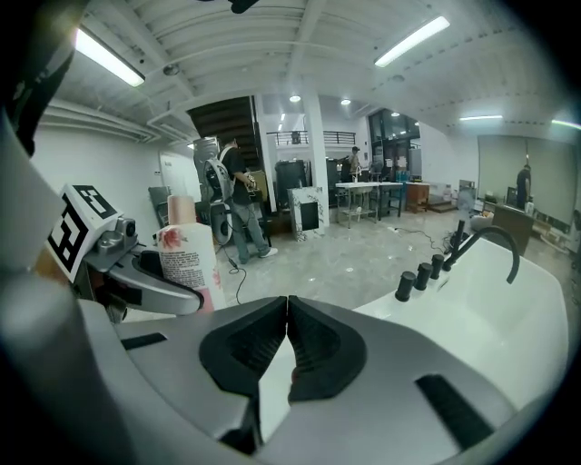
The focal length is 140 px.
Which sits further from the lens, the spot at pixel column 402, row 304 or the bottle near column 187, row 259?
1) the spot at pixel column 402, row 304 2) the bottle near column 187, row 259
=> 1
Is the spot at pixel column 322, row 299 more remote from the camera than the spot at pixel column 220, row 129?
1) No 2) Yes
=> 1
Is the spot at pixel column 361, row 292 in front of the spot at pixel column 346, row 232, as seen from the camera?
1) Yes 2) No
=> 1
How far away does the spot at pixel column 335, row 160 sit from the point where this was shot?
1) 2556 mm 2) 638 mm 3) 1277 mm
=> 1
